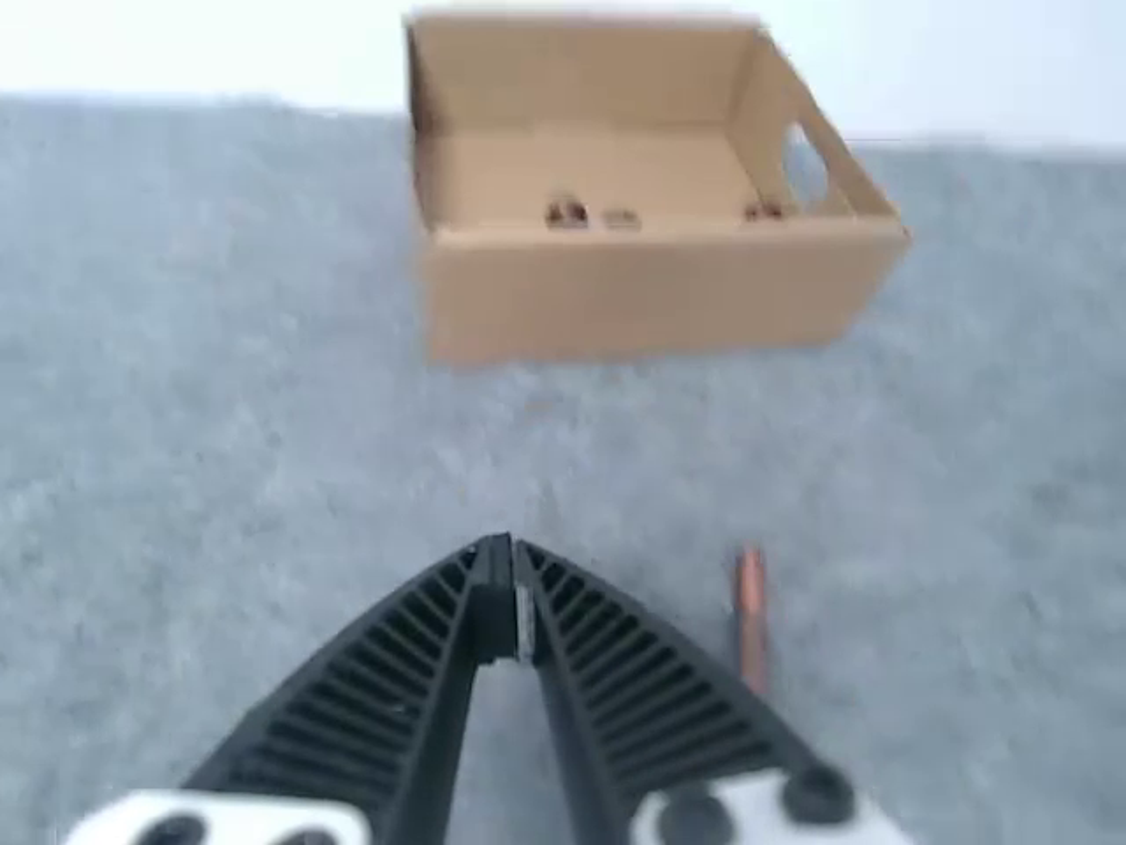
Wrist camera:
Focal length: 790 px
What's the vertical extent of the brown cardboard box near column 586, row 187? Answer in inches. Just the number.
2.7
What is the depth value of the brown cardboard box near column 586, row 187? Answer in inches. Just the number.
16.5
